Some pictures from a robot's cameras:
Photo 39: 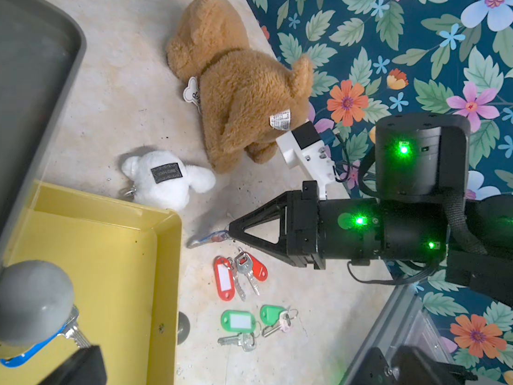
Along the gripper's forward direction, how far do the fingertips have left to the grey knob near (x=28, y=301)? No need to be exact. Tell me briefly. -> Something like 2cm.
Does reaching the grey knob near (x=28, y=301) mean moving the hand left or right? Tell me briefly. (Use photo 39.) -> Left, I think.
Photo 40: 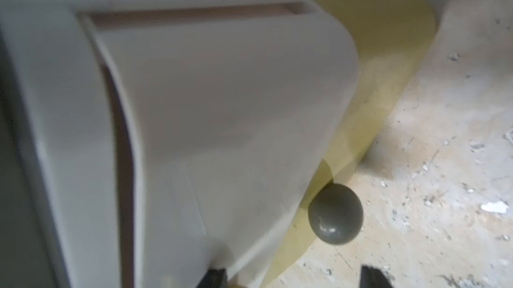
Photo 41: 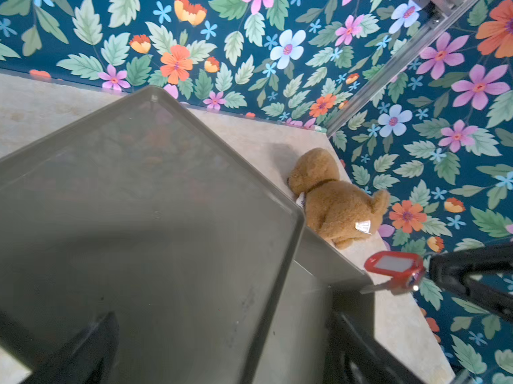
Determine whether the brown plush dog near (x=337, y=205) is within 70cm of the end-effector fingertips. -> yes
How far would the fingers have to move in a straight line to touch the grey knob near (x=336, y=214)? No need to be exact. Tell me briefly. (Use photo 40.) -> About 6cm from the grey knob near (x=336, y=214).
